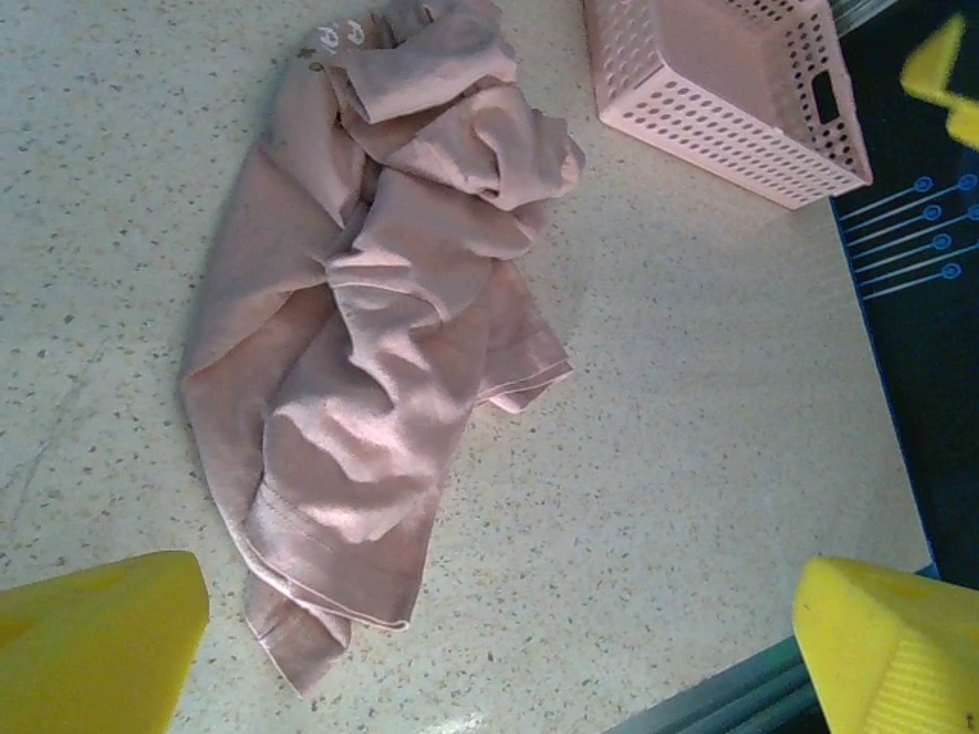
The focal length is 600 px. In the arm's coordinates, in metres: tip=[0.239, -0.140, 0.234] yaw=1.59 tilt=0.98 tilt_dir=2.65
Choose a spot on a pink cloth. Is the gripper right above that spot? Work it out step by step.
Pink cloth: pixel (369, 312)
Where the gripper would land: (211, 575)
Error right in the image ~ 0.042 m
Error up in the image ~ 0.117 m
Image right, in the arm's axes = (cos(yaw), sin(yaw)) = (cos(1.59), sin(1.59)) = (-0.019, 1.000)
Image up, in the arm's axes = (-sin(yaw), cos(yaw)) = (-1.000, -0.019)
Move = error right * image right + error up * image up = 0.042 * (-0.019, 1.000) + 0.117 * (-1.000, -0.019) = (-0.118, 0.040) m
New position = tip + move = (0.239, -0.140) + (-0.118, 0.040) = (0.121, -0.100) m
Length of the move = sqrt((-0.118)**2 + 0.040**2) = 0.125 m
Lined up (within 0.02 m)? 0.125 >= 0.02, so no
